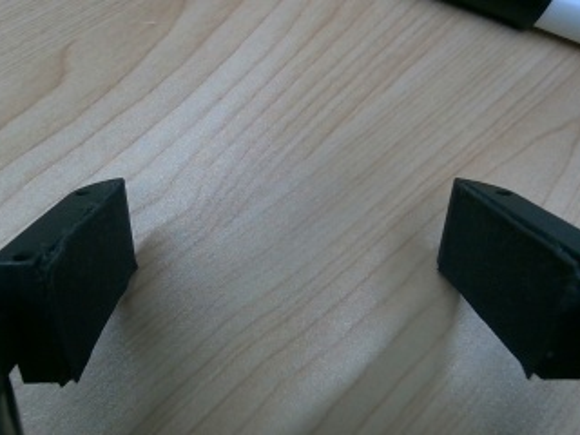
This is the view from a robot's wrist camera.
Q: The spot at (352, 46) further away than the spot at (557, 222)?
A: Yes.
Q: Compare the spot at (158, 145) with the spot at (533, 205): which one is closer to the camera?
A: spot at (533, 205)
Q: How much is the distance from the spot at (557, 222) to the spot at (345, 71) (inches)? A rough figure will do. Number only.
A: 3
